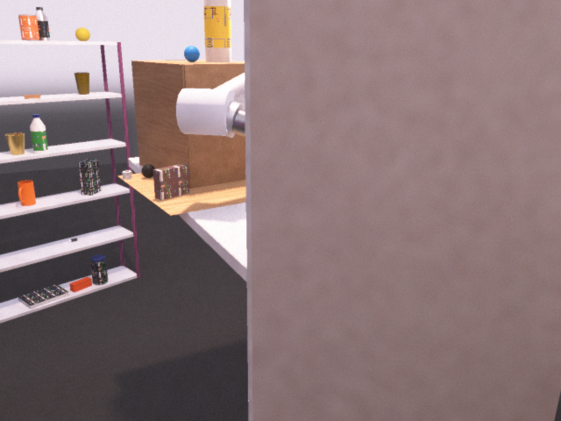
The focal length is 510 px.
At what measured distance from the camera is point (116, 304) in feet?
8.49

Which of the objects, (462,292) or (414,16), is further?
(462,292)

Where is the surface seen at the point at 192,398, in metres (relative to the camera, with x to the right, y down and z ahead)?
(-0.332, 0.709, 1.906)

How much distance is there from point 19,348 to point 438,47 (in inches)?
83.92

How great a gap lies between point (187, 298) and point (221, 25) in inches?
63.46

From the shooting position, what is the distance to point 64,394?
75.69 inches

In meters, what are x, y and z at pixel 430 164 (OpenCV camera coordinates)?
(0.283, -0.087, 0.950)

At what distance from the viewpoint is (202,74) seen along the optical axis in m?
1.29

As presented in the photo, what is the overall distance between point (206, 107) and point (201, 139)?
0.756ft

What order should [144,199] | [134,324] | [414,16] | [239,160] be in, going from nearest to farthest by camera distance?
1. [414,16]
2. [239,160]
3. [134,324]
4. [144,199]

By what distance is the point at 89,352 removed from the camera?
218.7cm

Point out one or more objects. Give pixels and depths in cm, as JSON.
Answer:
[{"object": "box", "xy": [171, 181], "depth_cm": 126.3}]

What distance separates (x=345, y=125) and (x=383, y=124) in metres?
0.08

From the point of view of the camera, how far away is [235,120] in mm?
1131

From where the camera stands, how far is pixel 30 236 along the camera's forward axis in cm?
349.5

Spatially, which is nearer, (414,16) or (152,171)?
(414,16)

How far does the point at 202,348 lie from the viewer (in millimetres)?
2221

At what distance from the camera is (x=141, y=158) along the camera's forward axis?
1595 millimetres
